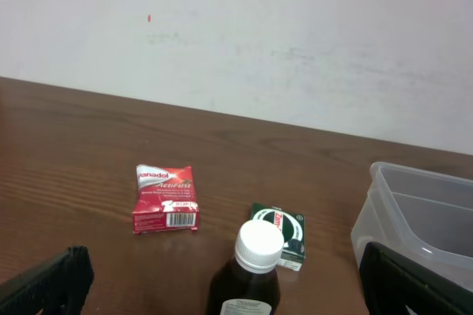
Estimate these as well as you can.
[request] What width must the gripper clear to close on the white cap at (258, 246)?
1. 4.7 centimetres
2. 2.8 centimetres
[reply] 2.
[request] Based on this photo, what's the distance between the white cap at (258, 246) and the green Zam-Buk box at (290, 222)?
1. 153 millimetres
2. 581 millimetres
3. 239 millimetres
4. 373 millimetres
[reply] 1.
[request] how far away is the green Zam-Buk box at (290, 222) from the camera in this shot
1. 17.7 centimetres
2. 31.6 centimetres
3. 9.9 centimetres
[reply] 2.
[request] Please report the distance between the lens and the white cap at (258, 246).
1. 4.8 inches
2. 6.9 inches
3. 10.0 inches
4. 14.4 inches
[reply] 2.
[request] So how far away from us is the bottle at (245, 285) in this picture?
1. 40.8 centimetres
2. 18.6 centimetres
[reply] 2.
